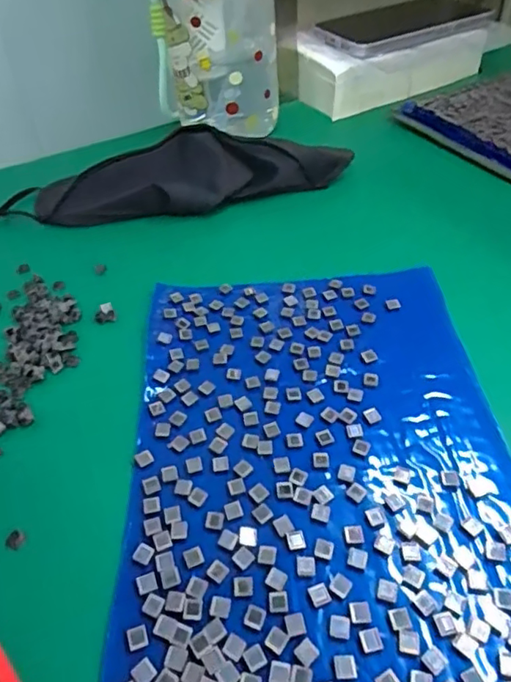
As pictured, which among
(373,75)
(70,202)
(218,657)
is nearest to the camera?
(218,657)

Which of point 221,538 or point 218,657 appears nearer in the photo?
point 218,657

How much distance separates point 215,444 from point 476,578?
0.343 feet

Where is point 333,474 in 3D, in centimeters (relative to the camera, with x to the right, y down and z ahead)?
(3.0, 5.1, 22.6)

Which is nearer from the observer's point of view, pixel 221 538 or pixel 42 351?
pixel 221 538

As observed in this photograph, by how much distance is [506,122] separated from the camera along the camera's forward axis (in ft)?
1.33

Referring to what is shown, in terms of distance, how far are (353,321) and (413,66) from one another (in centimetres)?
28.2

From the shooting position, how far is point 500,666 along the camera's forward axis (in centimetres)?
18.1

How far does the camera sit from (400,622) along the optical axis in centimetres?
18.9

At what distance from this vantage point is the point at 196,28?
0.38m

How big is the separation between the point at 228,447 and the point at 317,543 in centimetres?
5.2

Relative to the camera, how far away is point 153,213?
0.36 m

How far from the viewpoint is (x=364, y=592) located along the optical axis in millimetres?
196

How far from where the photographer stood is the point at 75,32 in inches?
18.36

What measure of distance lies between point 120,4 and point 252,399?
36.0 cm

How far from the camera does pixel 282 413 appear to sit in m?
0.25

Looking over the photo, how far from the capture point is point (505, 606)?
0.19 metres

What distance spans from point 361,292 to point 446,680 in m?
0.17

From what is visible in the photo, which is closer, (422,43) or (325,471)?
(325,471)

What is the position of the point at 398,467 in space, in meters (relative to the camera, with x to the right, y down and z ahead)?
(0.055, 0.048, 0.227)

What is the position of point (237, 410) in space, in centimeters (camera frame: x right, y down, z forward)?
(-0.8, 3.0, 24.9)

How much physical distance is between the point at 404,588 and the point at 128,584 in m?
0.09

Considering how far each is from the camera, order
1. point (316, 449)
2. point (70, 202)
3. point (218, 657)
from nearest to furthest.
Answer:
point (218, 657)
point (316, 449)
point (70, 202)
